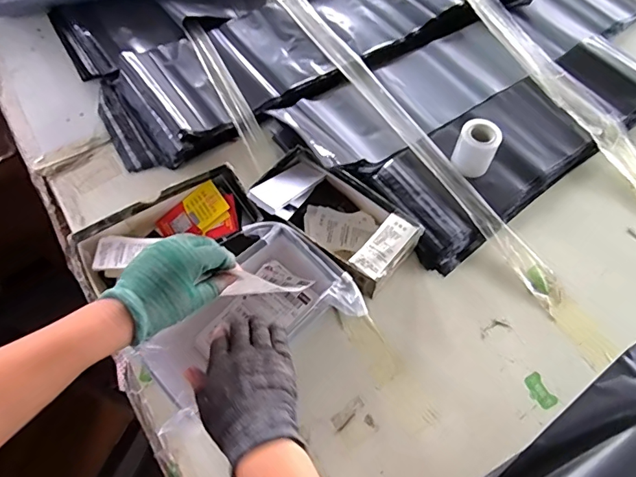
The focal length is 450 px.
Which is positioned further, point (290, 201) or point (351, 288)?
point (290, 201)

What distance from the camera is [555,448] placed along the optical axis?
439mm

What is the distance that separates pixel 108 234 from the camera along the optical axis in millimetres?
579

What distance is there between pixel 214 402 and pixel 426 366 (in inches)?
10.31

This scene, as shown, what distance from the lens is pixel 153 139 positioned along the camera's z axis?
67.6cm

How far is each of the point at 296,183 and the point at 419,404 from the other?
1.030 ft

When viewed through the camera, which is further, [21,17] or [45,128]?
[21,17]

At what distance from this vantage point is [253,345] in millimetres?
428

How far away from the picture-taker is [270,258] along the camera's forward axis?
1.907ft

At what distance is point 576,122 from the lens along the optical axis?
0.659 metres

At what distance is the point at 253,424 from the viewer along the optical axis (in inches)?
14.22

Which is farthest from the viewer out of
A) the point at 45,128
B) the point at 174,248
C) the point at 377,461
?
the point at 45,128

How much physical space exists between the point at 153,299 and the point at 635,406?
487 mm

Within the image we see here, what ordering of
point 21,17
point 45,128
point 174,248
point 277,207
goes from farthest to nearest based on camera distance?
point 21,17
point 45,128
point 277,207
point 174,248

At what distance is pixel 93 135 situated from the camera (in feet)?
2.283

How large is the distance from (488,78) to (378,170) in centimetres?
26.5

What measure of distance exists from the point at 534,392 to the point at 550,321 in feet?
0.304

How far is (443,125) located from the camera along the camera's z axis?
2.224 feet

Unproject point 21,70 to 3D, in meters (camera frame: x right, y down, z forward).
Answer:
(-0.484, -0.274, 0.757)

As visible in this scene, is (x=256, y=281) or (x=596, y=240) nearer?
(x=256, y=281)

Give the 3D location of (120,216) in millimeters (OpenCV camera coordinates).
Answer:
(-247, -28, 577)

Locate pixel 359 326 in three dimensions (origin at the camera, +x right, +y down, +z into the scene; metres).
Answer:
(0.052, 0.110, 0.552)

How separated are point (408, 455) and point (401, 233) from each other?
0.826 ft
